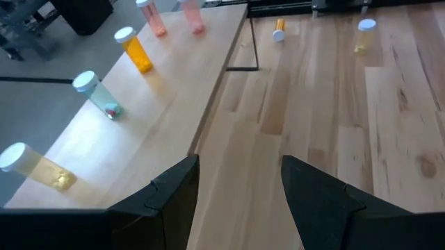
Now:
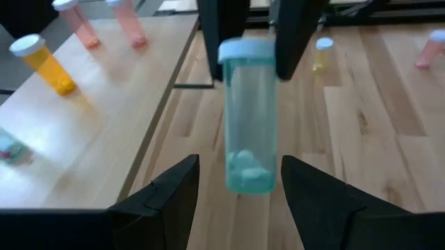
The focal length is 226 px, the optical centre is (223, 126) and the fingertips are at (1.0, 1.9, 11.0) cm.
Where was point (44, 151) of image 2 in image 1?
[135, 112]
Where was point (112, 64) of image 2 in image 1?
[178, 49]
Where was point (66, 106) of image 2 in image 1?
[147, 80]
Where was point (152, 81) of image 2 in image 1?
[211, 61]
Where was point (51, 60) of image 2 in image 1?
[138, 45]
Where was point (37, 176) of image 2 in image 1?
[132, 130]
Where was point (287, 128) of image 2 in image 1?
[325, 105]
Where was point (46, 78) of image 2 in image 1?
[133, 59]
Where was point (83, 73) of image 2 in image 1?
[157, 56]
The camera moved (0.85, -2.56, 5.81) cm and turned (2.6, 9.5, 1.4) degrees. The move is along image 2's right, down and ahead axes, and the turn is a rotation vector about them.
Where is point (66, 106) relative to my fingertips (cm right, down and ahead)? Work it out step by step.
Same point in image 1: (147, 80)
Lens distortion: small
Corrected for the turn = (147, 80) rotated by (-2.6, -9.5, -1.4) degrees = (102, 90)
Shift in x = 102 - 66 = 36 px
Pixels from centre = 102 - 223 = -121 px
Depth = (focal length * move right - pixels from centre * move ahead) / shift = (226 * 0.85 - (-121) * 5.81) / 36 = (192.1 - (-703.01)) / 36 = 895.11 / 36 = 24.9 cm
Right of the camera ~ -17.6 cm
Down from the camera ~ -2.3 cm
From the fingertips = (right, down, depth) - fingertips = (-17.6, -2.3, 24.9) - (1.0, 1.9, 11.0) = (-18.6, -4.2, 13.9) cm
Is that point where the fingertips would close? no
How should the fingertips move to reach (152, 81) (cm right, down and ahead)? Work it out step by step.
Same point in image 1: (211, 61)
Lens distortion: small
Corrected for the turn = (211, 61) rotated by (-2.6, -9.5, -1.4) degrees = (172, 71)
Shift in x = 172 - 152 = 20 px
Pixels from centre = 172 - 223 = -51 px
Depth = (focal length * move right - pixels from centre * move ahead) / shift = (226 * 0.85 - (-51) * 5.81) / 20 = (192.1 - (-296.31)) / 20 = 488.41 / 20 = 24.4 cm
Right of the camera = (x - centre x) * depth / focal length = (152 - 223) * 24.4 / 226 = -7.7 cm
Down from the camera = (y - centre y) * depth / focal length = (81 - 126) * 24.4 / 226 = -4.9 cm
From the fingertips = (right, down, depth) - fingertips = (-7.7, -4.9, 24.4) - (1.0, 1.9, 11.0) = (-8.7, -6.8, 13.4) cm
Is that point where the fingertips would close? no
